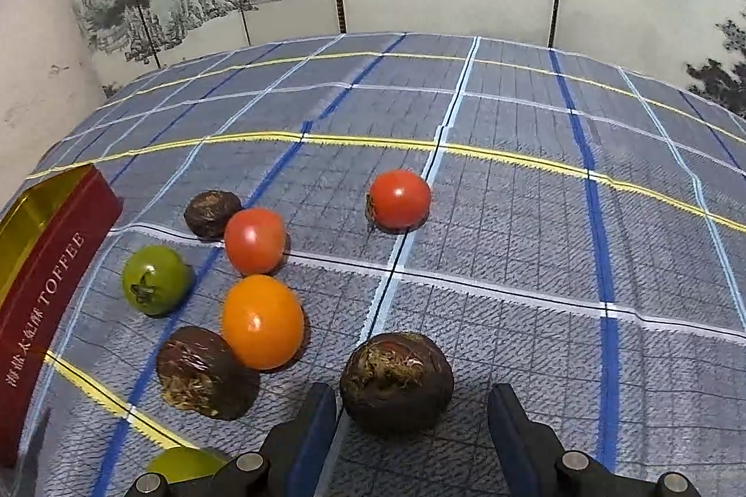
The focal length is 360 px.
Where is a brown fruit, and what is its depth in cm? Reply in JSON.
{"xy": [398, 383], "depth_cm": 11.1}
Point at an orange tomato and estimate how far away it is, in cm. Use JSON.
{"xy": [261, 317], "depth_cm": 12.4}
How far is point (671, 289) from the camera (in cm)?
15.7
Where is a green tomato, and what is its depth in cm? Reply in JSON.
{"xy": [157, 280], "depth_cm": 14.2}
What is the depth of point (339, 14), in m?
0.657
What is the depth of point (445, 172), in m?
0.212
